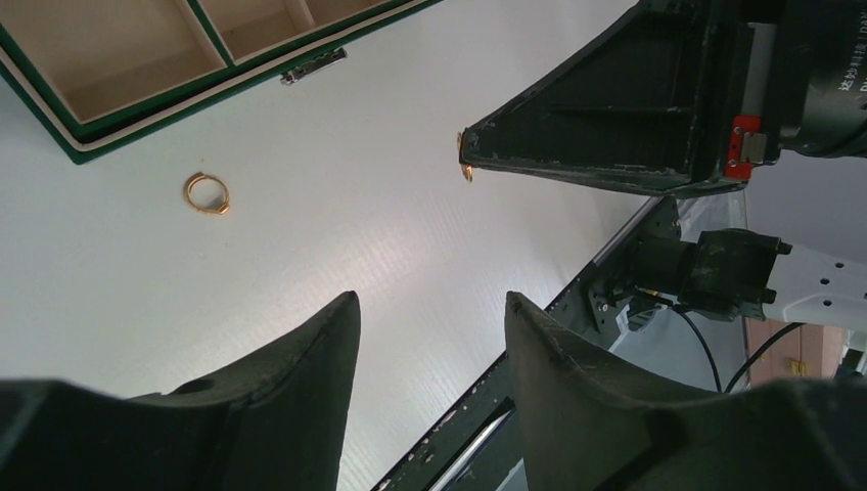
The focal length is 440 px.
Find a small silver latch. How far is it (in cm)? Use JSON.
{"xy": [332, 56], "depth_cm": 22.6}
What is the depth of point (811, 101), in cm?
14.5
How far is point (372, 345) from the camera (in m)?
0.335
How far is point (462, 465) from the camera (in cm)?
41.3
